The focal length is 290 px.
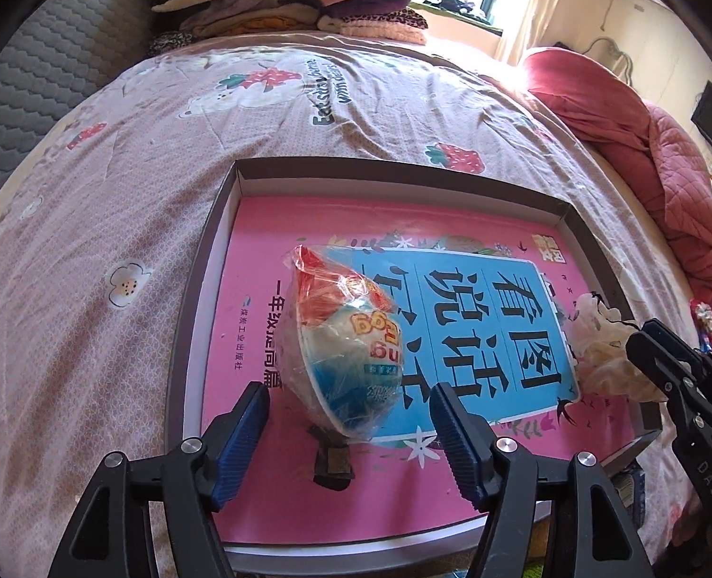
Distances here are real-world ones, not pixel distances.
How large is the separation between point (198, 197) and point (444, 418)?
20.5 cm

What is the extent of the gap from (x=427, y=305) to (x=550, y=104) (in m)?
0.729

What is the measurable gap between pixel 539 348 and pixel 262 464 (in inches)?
6.84

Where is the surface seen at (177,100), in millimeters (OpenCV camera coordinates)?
(-232, -256, 272)

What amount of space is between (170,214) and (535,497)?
0.236 m

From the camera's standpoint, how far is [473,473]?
64mm

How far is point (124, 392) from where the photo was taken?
11.0 centimetres

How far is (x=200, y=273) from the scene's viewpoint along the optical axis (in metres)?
0.132

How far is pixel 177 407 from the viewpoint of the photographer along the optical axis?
0.095 metres

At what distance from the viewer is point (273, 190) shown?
0.635ft

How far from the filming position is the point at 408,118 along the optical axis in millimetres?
298

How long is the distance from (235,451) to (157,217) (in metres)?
0.170

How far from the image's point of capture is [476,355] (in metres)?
0.151

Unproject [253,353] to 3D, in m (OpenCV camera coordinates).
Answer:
(-0.050, 0.031, 0.135)

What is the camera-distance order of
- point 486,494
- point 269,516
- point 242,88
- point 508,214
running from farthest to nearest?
point 242,88 > point 508,214 > point 269,516 > point 486,494

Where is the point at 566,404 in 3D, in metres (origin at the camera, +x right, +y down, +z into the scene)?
(0.135, 0.070, 0.140)

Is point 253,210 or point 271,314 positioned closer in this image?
point 271,314

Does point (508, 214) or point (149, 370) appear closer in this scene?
point (149, 370)

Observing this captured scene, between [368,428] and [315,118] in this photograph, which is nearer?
[368,428]

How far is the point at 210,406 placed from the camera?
0.382 ft

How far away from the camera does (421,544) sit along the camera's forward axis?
8.7cm

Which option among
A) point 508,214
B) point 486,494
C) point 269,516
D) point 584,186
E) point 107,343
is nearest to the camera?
point 486,494

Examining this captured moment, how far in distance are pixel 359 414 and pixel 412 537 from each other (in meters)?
0.072
